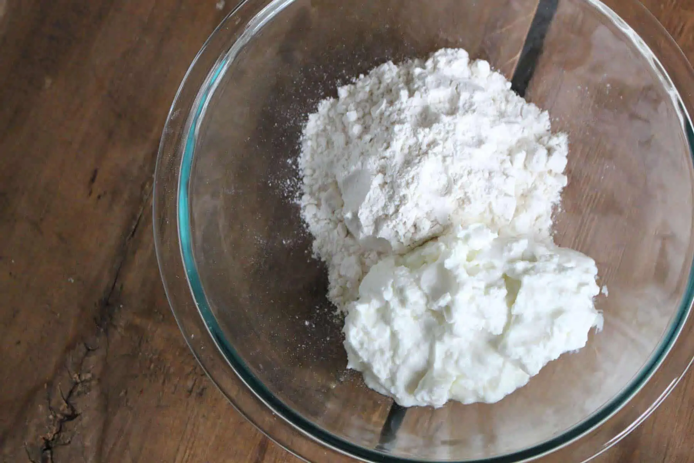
Estimate depth: the white yogurt dollop. I need it in cm. Answer in a sentence. Answer: The white yogurt dollop appears at a camera distance of 27.5 cm.
Distance of the flour mound from the lens? I need it in cm. Answer in a sentence. Answer: From the lens, the flour mound is about 28.7 cm away.
Work out how far pixel (121, 250) is from the camera's viewpoint. I need it in cm. Answer in a sentence. Answer: Measured from the camera, pixel (121, 250) is 34.7 cm away.
Check whether the distance from the camera to pixel (145, 264) exceeds 60 cm. Answer yes or no. Answer: no
Camera distance of pixel (347, 387)? I need it in cm. Answer in a sentence. Answer: Relative to the camera, pixel (347, 387) sits at a depth of 32.0 cm.
camera to pixel (556, 132) distance pls
I need it in cm. Answer in a sentence. Answer: The depth at pixel (556, 132) is 32.6 cm.
